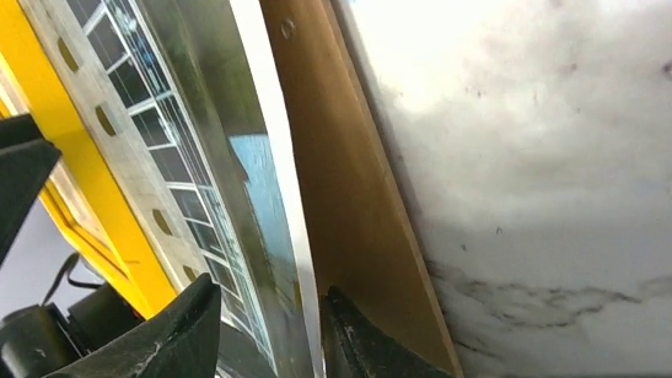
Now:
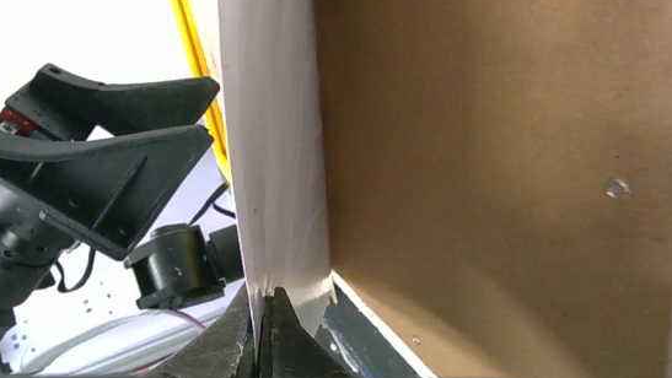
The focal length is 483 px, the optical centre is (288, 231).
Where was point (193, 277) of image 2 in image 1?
[58, 357]
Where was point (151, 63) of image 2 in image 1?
out of view
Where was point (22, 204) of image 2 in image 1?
out of view
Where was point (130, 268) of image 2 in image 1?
out of view
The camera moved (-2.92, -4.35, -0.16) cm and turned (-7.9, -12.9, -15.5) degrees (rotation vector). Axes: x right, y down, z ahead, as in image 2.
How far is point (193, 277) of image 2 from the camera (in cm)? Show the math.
Same point in image 1: (58, 357)
Lens distortion: small
Corrected for the turn = (58, 357) rotated by (7.9, 12.9, 15.5) degrees = (168, 236)
Parallax in y = 236 − 277 = -41 px
Pixels from centre = 236 − 231 = 5 px
Depth = (focal length × move down − pixels from centre × move ahead) ÷ parallax = (483 × (-4.35) − 5 × (-0.16)) ÷ (-41) = (-2101.05 − (-0.8)) ÷ (-41) = -2100.25 ÷ (-41) = 51.2 cm
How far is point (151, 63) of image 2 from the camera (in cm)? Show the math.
Same point in image 1: out of view, so can't triangulate
Depth ≈ 72.4 cm
